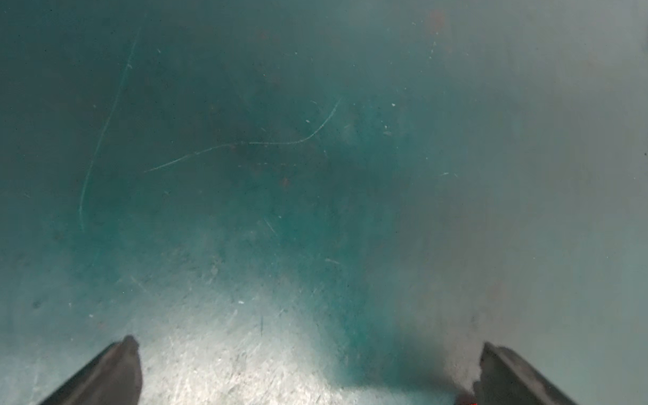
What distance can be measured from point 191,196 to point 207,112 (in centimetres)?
3.8

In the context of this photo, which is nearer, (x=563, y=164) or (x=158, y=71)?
(x=158, y=71)

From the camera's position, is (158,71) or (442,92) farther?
(442,92)

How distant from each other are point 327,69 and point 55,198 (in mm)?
143

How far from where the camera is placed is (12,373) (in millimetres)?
139

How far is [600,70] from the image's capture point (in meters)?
0.342

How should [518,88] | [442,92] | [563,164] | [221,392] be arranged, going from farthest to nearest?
[563,164] > [518,88] > [442,92] > [221,392]

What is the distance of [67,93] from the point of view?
0.460 ft

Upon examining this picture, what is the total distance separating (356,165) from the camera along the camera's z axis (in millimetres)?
211

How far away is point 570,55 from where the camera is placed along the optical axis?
0.317 m

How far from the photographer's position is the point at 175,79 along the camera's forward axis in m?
0.160

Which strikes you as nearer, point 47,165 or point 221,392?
point 47,165

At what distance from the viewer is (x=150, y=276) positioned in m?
0.160

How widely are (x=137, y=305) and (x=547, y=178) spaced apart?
310mm

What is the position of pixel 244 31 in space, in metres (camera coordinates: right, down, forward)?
(-0.041, -0.082, 0.174)

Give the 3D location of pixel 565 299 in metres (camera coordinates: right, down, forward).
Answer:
(0.203, 0.075, 0.319)

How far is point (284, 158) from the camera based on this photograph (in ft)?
0.619

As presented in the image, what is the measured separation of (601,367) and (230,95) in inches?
15.49

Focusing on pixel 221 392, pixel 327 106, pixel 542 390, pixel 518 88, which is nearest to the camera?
pixel 542 390

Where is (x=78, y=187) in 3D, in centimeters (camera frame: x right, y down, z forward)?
(-10.2, -0.6, 14.5)

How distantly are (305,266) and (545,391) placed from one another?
0.130m

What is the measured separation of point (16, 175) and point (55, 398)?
100 mm

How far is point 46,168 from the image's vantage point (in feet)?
0.455
